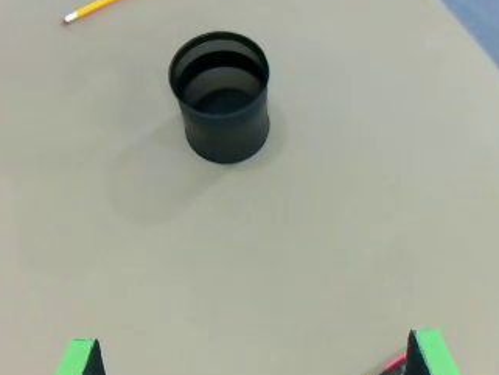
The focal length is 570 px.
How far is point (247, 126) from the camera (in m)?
0.474
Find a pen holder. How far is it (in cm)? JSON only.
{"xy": [219, 72], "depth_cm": 51.0}
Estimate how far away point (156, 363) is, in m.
0.470
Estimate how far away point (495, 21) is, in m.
1.714
